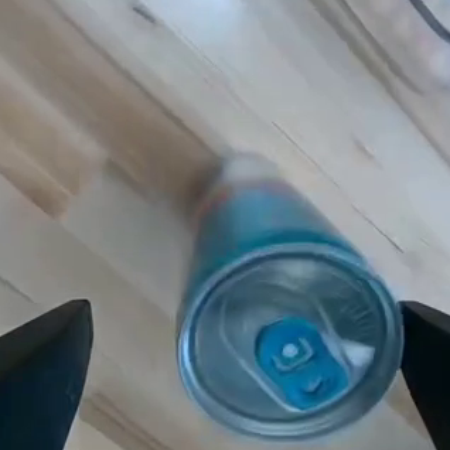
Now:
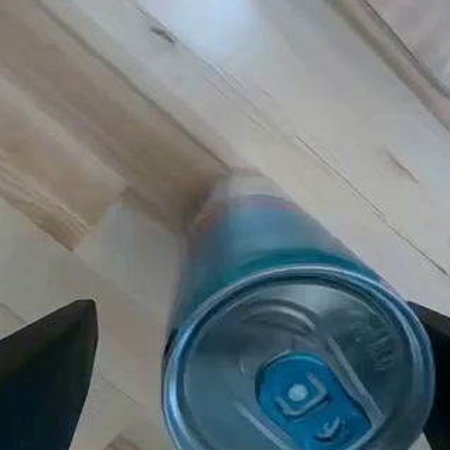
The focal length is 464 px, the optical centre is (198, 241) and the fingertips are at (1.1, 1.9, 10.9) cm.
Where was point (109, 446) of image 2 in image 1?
[88, 401]
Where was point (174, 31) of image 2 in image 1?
[156, 12]
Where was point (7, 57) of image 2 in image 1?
out of view
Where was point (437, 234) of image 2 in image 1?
[395, 214]
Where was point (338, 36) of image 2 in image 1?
[314, 27]
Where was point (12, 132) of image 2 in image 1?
[0, 103]
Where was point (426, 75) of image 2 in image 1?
[393, 68]
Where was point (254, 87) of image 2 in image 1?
[232, 71]
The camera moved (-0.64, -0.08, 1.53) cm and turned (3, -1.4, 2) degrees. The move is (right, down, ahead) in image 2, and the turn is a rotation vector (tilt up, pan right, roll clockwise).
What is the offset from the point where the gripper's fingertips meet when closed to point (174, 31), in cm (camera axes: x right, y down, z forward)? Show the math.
Match in image 1: (156, 12)
Lens distortion: small
With the camera's turn undone = (156, 12) rotated by (-3, 1.4, -2) degrees = (161, 43)
Parallax in x = 161 - 174 = -13 px
Pixels from centre = 161 - 198 = -37 px
Depth = (focal length × move right - pixels from centre × move ahead) / parallax = (464 × (-0.64) - (-37) × 1.53) / (-13) = (-296.96 - (-56.61)) / (-13) = -240.35 / (-13) = 18.5 cm
Right of the camera = (x - centre x) × depth / focal length = (174 - 198) × 18.5 / 464 = -1.0 cm
Down from the camera = (y - centre y) × depth / focal length = (31 - 241) × 18.5 / 464 = -8.4 cm
Offset = (right, down, depth) - fingertips = (-1.0, -8.4, 18.5) - (1.1, 1.9, 10.9) = (-2.1, -10.3, 7.6) cm
Would closing now pinch that exact spot? no
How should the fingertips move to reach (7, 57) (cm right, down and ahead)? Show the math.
Match in image 1: out of view, so can't triangulate
Depth ≈ 19.4 cm
Right of the camera ≈ -8.1 cm
Down from the camera ≈ -7.8 cm
Offset = (right, down, depth) - fingertips = (-8.1, -7.8, 19.4) - (1.1, 1.9, 10.9) = (-9.2, -9.7, 8.5) cm
Would closing now pinch that exact spot? no
